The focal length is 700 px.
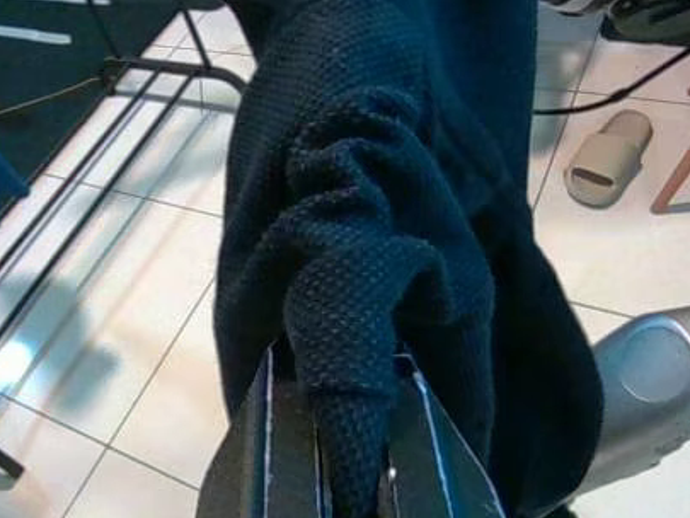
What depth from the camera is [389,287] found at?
0.082 m

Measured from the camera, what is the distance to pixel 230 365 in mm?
105

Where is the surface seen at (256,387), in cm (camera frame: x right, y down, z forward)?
(-1.0, 1.5, 7.9)

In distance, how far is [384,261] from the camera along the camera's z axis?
8.4 centimetres

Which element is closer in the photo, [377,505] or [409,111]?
[377,505]

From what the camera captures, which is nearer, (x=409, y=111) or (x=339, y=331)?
(x=339, y=331)

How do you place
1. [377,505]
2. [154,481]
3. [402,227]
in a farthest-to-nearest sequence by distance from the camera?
[154,481], [402,227], [377,505]

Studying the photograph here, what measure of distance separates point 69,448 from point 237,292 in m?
1.128

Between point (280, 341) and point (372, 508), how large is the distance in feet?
0.075

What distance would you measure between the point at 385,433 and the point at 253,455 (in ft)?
0.048

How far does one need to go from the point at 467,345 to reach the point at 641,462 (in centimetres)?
44.4

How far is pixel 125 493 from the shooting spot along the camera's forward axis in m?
1.038

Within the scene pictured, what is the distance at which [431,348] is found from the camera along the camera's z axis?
10.4 cm

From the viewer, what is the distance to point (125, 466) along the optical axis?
3.500 feet

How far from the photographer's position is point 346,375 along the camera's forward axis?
0.247 ft

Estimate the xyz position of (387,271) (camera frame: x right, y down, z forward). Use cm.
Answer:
(0.5, 0.1, 8.3)

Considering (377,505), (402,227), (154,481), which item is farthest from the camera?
(154,481)

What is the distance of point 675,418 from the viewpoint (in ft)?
1.499

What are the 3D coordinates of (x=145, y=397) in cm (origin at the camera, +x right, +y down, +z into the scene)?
(-33.8, 23.5, 113.8)

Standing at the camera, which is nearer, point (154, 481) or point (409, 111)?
point (409, 111)

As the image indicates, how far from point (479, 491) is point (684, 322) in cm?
44.4

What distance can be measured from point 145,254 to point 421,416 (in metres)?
1.316

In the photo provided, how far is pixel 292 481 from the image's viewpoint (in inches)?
2.69
